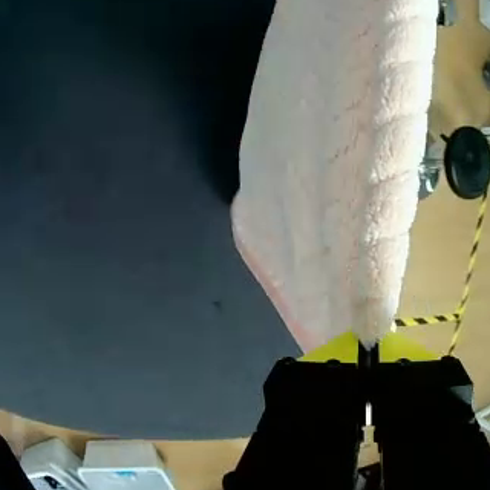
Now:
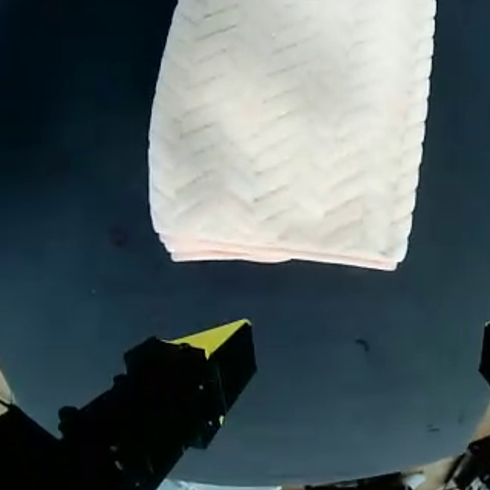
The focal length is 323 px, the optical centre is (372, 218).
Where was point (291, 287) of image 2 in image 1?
[172, 260]
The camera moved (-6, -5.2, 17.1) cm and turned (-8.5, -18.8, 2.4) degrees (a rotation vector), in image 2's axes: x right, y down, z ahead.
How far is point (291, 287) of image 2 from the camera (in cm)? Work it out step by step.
Match in image 1: (172, 260)
Lens distortion: too large to triangulate
Estimated depth: about 25.2 cm
